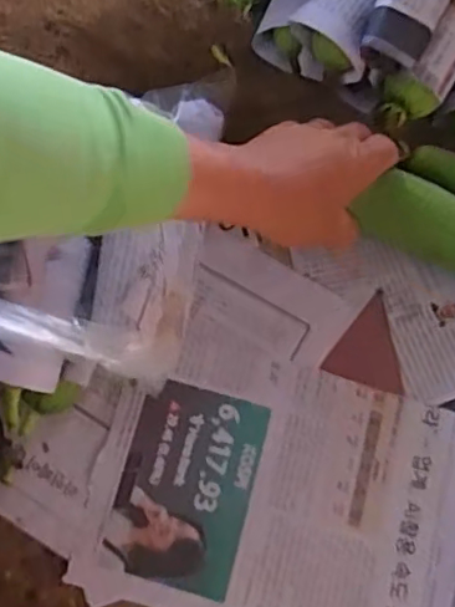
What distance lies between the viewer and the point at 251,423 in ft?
1.80

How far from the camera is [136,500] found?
0.54m

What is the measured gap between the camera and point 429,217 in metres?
0.52

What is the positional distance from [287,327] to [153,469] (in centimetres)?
14.8

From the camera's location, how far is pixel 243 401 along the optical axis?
55.2cm

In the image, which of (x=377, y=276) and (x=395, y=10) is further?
(x=377, y=276)

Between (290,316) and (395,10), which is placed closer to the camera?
(395,10)

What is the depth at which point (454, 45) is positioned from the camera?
0.53 meters

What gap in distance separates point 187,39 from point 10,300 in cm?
29.8

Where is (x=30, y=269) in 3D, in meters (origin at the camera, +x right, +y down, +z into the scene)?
(-0.131, -0.023, 0.464)

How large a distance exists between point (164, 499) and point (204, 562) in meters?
0.05

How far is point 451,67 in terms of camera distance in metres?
0.53

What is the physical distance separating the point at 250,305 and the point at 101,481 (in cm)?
17.4

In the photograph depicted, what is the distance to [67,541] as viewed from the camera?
0.53m

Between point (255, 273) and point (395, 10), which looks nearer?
point (395, 10)

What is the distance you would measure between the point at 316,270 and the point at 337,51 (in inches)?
6.88

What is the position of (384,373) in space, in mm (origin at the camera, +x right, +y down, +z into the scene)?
(122, 53, 557)

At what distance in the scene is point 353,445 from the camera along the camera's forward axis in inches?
21.50

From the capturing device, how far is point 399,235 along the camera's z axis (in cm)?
53.2

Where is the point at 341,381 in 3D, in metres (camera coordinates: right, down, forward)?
(0.088, 0.059, 0.556)

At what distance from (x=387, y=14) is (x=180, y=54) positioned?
0.19 metres
